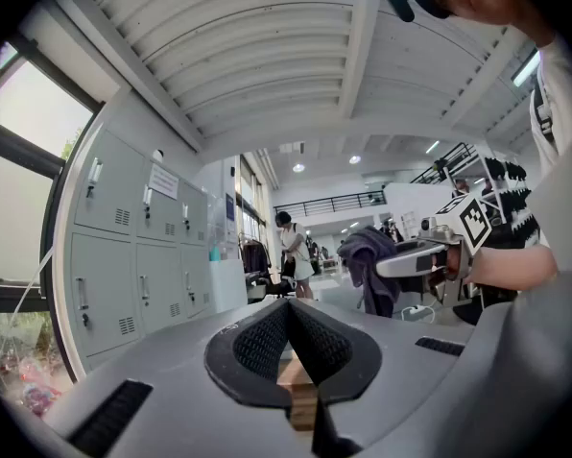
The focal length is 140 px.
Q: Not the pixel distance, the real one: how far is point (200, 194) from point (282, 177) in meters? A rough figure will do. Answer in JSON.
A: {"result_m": 5.6}
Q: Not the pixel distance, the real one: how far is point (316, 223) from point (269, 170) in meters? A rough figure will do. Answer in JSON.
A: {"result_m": 3.0}
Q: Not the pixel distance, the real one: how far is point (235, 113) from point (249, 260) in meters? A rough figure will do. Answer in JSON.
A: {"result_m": 2.5}
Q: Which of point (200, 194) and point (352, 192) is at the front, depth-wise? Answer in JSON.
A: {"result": "point (200, 194)"}
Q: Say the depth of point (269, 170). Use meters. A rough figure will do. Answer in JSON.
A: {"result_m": 5.6}
